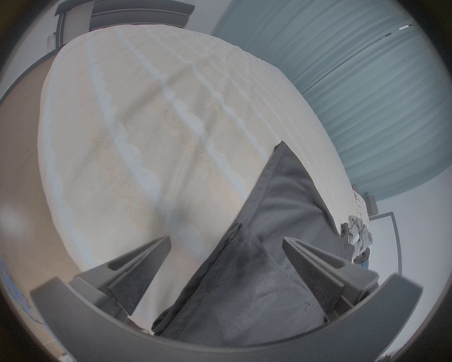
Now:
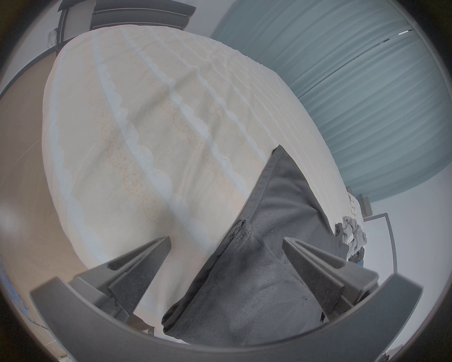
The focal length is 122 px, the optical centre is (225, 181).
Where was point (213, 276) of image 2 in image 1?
[205, 284]
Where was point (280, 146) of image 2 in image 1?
[282, 142]
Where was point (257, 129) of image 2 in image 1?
[257, 124]
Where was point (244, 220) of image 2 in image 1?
[240, 224]
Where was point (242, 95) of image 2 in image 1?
[242, 90]
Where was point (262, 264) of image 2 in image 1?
[261, 270]
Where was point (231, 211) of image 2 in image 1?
[227, 213]
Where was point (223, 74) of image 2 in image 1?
[222, 69]
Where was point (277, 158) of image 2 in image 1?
[280, 155]
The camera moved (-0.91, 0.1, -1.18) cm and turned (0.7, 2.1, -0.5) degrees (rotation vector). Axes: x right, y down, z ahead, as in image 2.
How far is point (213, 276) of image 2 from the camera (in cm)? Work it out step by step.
Match in image 1: (205, 284)
Lens distortion: too large to triangulate
Depth ≈ 8.9 cm
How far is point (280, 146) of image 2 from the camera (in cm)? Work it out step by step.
Match in image 1: (282, 142)
Lens distortion: too large to triangulate
Depth ≈ 21.5 cm
